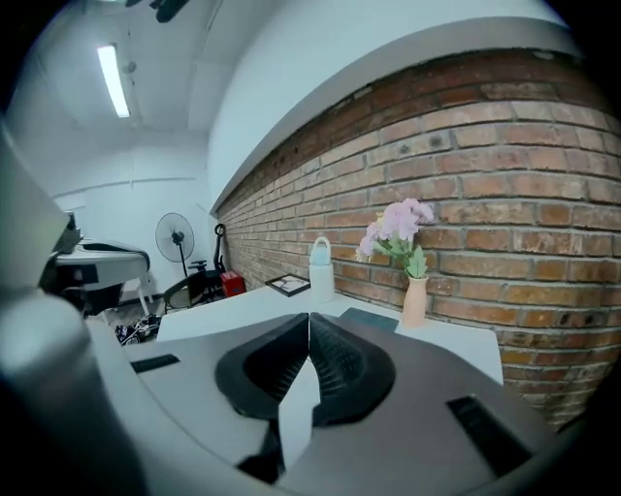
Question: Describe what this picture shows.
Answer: A gripper with black fingers faces a table against a brick wall, holding a vase of flowers, a bottle with a loop handle and a framed picture, with a standing fan and other equipment in the background.

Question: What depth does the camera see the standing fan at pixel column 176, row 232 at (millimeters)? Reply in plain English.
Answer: Relative to the camera, the standing fan at pixel column 176, row 232 sits at a depth of 1811 mm.

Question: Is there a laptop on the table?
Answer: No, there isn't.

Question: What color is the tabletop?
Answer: White

